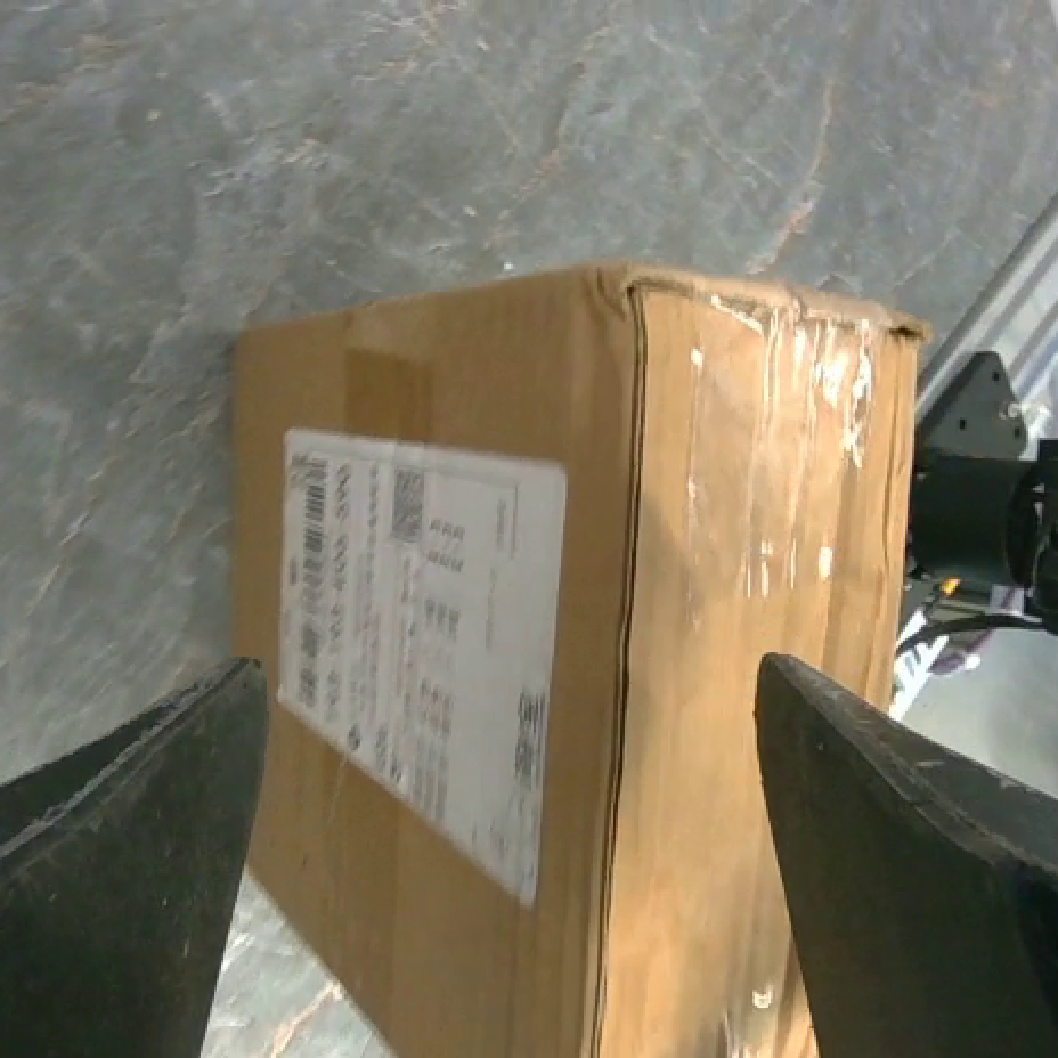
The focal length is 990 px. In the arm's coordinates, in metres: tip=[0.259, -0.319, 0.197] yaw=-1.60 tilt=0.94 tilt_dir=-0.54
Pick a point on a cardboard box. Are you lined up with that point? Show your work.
Cardboard box: at (573, 461)
Where the gripper would land, going straight down: (176, 563)
Offset right in the picture: about 0.015 m
Offset up in the picture: about 0.031 m
Picture right, in the arm's axes = (cos(yaw), sin(yaw)) = (cos(-1.60), sin(-1.60)) = (-0.029, -1.000)
Picture up, in the arm's axes = (-sin(yaw), cos(yaw)) = (1.000, -0.029)
Move = offset right * picture right + offset up * picture up = 0.015 * (-0.029, -1.000) + 0.031 * (1.000, -0.029) = (0.031, -0.016) m
Goal = tip + move = (0.259, -0.319) + (0.031, -0.016) = (0.290, -0.335) m
Distance to move = sqrt(0.031^2 + (-0.016)^2) = 0.035 m
Lined up (within 0.02 m)? 0.035 >= 0.02, so no
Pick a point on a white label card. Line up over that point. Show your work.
White label card: at (420, 523)
Where the gripper would land, going straight down: (176, 563)
Offset right in the picture: about 0.014 m
Offset up in the picture: about 0.019 m
Picture right, in the arm's axes = (cos(yaw), sin(yaw)) = (cos(-1.60), sin(-1.60)) = (-0.029, -1.000)
Picture up, in the arm's axes = (-sin(yaw), cos(yaw)) = (1.000, -0.029)
Move = offset right * picture right + offset up * picture up = 0.014 * (-0.029, -1.000) + 0.019 * (1.000, -0.029) = (0.019, -0.015) m
Goal = tip + move = (0.259, -0.319) + (0.019, -0.015) = (0.278, -0.334) m
Distance to move = sqrt(0.019^2 + (-0.015)^2) = 0.024 m
Lined up before moving (within 0.02 m)? 0.024 >= 0.02, so no
